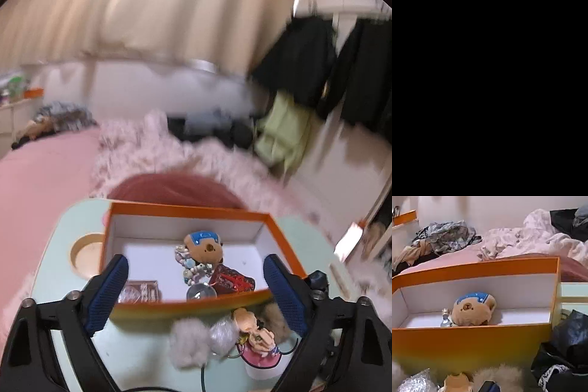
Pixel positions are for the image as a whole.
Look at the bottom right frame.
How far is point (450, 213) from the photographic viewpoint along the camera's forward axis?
1553mm

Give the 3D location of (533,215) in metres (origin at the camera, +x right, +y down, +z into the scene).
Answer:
(0.190, -0.387, 1.056)

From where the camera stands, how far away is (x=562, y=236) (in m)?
0.660

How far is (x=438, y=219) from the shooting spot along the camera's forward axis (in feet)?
5.243

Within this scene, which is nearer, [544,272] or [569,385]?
[569,385]

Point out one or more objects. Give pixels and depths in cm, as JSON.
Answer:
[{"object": "black crumpled bag", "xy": [581, 374], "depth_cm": 11.4}]

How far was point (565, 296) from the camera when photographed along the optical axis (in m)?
0.290

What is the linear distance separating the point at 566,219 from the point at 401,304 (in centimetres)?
93.7

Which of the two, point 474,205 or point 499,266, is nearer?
point 499,266

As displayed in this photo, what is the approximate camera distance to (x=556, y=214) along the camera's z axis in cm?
104.7

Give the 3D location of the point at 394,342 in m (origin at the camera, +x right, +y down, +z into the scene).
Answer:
(-0.092, 0.040, 0.196)

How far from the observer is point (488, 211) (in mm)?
1465

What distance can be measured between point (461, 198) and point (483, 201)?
0.538ft

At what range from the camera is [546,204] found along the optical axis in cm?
132.1

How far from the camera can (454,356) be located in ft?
0.589

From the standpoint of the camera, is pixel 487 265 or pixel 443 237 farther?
pixel 443 237

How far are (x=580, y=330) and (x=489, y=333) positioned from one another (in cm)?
6.4

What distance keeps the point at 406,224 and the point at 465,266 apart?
144.8cm
